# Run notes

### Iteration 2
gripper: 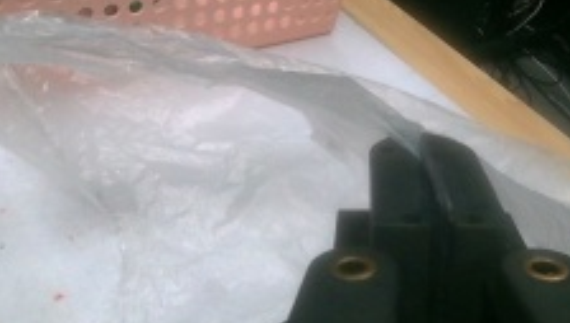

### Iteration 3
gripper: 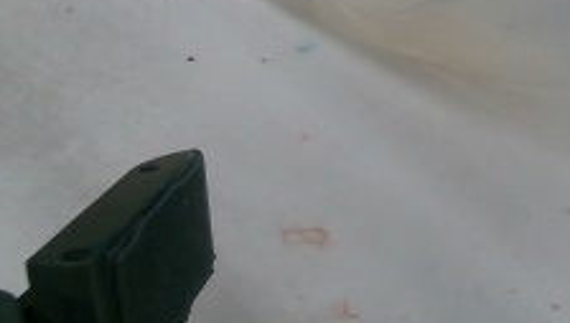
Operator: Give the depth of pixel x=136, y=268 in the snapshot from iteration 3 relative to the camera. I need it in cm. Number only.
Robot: 7.7
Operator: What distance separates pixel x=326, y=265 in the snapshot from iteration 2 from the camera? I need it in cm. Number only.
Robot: 7.3
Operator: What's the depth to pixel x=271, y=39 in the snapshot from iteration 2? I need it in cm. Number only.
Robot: 44.3
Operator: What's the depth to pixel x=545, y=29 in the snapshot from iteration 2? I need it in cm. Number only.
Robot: 183.6
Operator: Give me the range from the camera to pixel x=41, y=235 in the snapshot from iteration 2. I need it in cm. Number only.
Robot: 29.4
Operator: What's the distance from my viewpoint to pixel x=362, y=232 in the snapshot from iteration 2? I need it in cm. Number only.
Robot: 8.9
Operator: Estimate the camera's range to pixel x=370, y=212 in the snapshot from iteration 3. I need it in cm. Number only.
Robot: 18.3
